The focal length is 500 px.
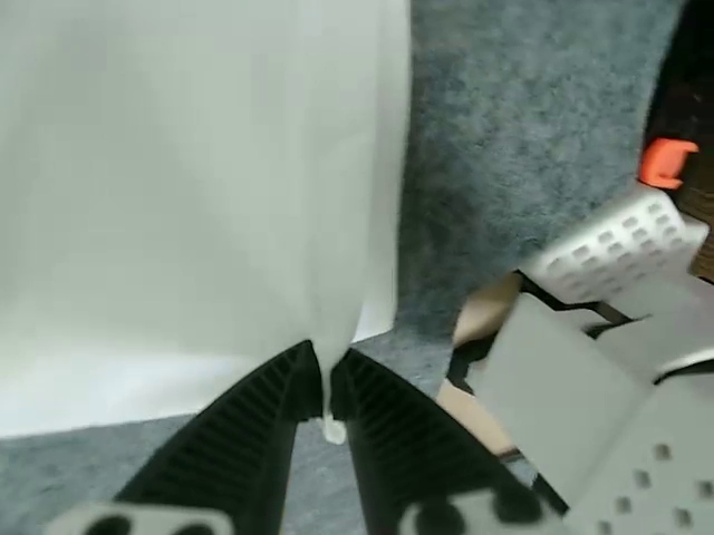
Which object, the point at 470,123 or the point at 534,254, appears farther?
the point at 534,254

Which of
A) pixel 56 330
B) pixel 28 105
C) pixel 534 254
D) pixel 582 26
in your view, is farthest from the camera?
pixel 534 254

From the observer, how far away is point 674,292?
0.191 metres

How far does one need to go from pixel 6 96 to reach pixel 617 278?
7.69 inches

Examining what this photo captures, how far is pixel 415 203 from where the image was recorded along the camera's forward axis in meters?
0.155

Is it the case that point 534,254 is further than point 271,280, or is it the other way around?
point 534,254

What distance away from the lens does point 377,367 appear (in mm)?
116

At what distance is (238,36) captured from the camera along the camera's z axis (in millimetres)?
114

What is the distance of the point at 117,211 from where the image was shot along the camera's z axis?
0.122 metres

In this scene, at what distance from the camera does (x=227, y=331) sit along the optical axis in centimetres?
14.6

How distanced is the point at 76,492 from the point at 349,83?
147mm

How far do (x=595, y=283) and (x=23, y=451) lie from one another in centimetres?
19.3

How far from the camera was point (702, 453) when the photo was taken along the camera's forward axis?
4.18 inches

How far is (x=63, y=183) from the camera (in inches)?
4.49

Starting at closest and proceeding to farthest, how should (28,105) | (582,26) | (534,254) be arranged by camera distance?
(28,105) < (582,26) < (534,254)

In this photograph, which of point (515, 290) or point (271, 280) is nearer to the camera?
point (271, 280)

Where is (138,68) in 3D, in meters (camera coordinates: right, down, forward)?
(-0.047, -0.043, 0.109)

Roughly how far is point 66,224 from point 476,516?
0.107 metres

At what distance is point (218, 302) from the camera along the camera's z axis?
143 millimetres

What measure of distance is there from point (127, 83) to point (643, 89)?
15.9 centimetres

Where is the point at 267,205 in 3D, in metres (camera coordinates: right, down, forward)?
(-0.024, -0.017, 0.137)

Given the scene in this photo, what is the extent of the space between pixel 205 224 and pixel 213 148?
0.020 m

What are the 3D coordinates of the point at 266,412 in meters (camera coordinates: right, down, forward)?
(-0.018, 0.029, 0.102)
